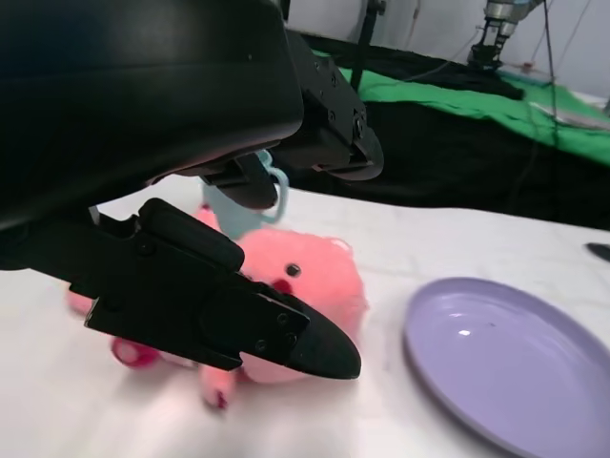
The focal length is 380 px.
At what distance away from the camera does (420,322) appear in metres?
0.373

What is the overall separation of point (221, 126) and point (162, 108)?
0.038ft

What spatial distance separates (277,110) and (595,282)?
0.572 meters

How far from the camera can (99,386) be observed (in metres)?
0.273

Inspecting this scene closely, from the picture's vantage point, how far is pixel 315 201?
572mm

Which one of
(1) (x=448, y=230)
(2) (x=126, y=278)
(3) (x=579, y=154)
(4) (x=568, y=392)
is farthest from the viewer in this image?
(3) (x=579, y=154)

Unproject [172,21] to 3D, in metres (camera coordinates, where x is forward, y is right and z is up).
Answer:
(0.064, -0.024, 0.036)

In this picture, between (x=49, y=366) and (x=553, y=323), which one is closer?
(x=49, y=366)

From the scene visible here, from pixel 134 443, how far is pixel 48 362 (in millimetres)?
100

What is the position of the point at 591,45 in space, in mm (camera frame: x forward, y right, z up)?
(1573, 1182, 773)

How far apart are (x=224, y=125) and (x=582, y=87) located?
81.27 inches

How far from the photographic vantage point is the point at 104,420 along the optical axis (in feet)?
0.834

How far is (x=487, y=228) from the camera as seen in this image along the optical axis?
0.581 metres

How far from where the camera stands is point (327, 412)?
0.285 metres

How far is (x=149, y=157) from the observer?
6.4 centimetres

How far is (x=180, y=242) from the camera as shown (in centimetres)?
9.6

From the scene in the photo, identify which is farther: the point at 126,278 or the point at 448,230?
the point at 448,230

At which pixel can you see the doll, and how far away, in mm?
(300,277), 278 mm
